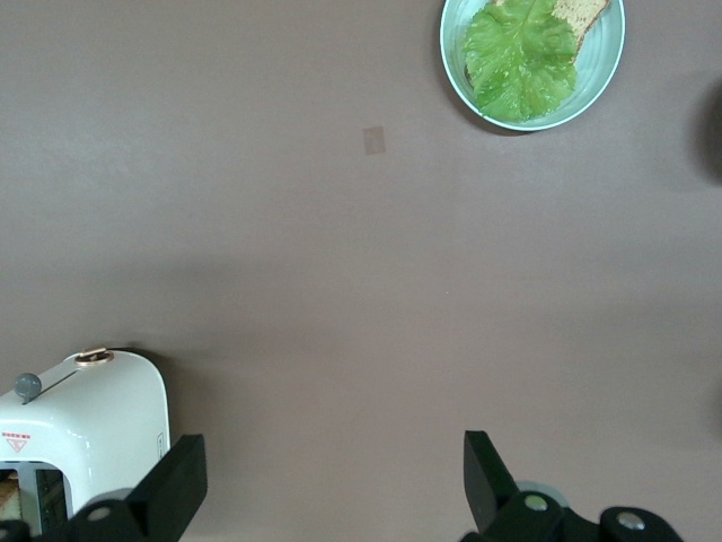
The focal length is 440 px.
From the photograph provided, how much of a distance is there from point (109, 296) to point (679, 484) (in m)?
0.788

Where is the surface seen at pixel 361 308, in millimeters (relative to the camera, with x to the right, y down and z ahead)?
(-4, 41, 543)

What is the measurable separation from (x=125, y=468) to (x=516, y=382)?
18.27 inches

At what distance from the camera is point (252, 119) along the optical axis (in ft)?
1.655

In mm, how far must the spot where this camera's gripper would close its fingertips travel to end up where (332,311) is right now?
381

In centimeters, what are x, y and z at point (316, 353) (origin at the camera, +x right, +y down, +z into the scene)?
(-6.1, 9.9, 55.4)

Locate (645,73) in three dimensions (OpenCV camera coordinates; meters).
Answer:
(0.322, -0.231, 0.496)

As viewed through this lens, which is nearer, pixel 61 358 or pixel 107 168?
pixel 107 168

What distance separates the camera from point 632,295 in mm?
540

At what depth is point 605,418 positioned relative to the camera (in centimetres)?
56.9

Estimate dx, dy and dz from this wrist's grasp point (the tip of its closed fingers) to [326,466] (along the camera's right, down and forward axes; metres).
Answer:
(-0.040, 0.193, 0.418)

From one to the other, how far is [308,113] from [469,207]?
0.218 m

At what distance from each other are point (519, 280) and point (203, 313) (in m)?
0.394

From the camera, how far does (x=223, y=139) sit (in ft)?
1.668

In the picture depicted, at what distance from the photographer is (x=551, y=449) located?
1.893ft

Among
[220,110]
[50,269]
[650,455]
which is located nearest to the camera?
[220,110]

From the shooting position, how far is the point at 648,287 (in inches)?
21.21

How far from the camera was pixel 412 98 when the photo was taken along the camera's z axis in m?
0.501

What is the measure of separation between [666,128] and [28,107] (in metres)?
0.742

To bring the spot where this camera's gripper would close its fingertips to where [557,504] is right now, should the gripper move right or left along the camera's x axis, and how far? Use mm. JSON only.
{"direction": "right", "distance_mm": 57}

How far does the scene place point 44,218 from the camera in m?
0.524

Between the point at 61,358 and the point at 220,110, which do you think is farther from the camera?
the point at 61,358

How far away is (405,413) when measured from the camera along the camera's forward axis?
1.864 ft

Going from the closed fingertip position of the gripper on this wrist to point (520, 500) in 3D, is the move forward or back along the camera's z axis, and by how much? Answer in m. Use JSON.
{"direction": "back", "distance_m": 0.059}

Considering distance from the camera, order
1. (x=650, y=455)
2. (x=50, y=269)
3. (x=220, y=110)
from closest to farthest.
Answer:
(x=220, y=110) → (x=50, y=269) → (x=650, y=455)

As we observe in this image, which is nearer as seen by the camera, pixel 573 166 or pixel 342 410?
pixel 573 166

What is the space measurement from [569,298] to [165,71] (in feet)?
1.805
